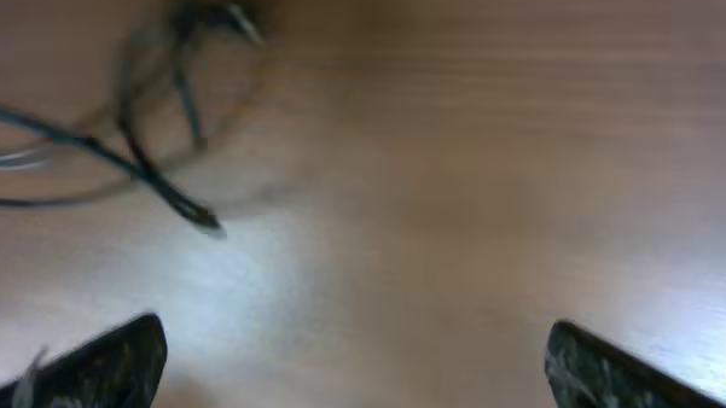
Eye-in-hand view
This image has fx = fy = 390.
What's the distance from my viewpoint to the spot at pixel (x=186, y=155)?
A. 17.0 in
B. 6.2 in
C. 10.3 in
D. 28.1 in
C. 10.3 in
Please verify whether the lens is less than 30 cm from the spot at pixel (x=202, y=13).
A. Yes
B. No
A. Yes
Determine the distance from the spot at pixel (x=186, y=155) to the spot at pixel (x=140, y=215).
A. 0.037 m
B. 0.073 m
B. 0.073 m
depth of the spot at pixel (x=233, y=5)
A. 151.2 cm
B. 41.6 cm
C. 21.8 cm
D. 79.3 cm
C. 21.8 cm
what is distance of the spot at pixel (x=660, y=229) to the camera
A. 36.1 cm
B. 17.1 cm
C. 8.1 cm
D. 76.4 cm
B. 17.1 cm
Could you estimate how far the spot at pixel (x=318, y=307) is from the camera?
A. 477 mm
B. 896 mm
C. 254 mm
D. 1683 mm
C. 254 mm
